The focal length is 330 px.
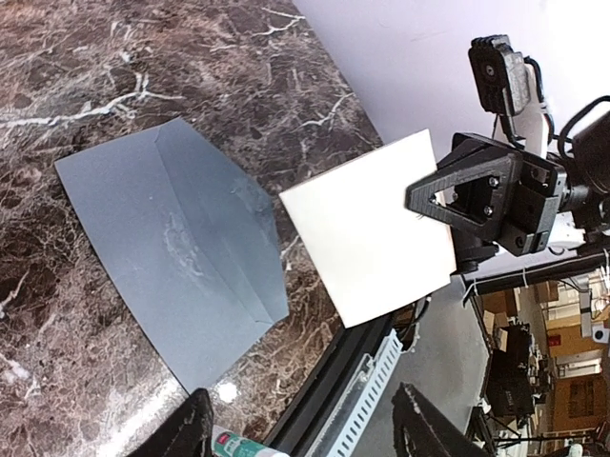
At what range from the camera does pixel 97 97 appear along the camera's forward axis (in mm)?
235

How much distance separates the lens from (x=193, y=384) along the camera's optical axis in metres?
0.236

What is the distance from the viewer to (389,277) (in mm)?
226

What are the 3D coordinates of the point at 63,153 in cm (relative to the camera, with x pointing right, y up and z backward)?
(-18.4, 6.0, -20.7)

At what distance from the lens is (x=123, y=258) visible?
0.738ft

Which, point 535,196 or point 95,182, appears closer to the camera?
point 535,196

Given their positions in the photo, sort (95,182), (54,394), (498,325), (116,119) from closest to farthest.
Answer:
(54,394), (95,182), (116,119), (498,325)

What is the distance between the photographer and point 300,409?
0.254 ft

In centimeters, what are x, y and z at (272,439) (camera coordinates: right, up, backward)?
(-2.4, -20.3, -27.2)

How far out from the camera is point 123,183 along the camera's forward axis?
238 millimetres

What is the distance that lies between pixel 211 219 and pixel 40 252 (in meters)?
0.153

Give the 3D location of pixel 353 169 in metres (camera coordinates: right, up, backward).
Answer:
(0.032, 0.034, -0.185)

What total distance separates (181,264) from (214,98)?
186 millimetres

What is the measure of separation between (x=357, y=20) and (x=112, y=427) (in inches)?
27.90

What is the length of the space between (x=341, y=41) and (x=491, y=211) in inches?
21.11

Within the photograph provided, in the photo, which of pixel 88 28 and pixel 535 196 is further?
pixel 88 28

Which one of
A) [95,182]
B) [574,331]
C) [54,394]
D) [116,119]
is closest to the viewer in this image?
[54,394]

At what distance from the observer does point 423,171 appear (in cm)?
19.1

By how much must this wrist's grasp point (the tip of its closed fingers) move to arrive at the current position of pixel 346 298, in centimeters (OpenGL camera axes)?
(3.3, 0.4, -13.9)

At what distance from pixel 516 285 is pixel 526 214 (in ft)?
1.906

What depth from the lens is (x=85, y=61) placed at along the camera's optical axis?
0.753 ft

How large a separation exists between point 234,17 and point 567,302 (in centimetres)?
681.4

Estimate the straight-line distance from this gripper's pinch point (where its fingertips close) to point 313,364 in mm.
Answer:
257

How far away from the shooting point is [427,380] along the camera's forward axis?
19.38 inches

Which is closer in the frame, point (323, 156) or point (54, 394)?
point (54, 394)

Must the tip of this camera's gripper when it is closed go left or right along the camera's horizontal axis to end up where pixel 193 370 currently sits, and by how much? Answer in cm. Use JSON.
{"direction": "left", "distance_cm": 8.6}

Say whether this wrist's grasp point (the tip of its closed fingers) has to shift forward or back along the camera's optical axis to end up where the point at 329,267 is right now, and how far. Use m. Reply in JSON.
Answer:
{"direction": "forward", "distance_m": 0.123}
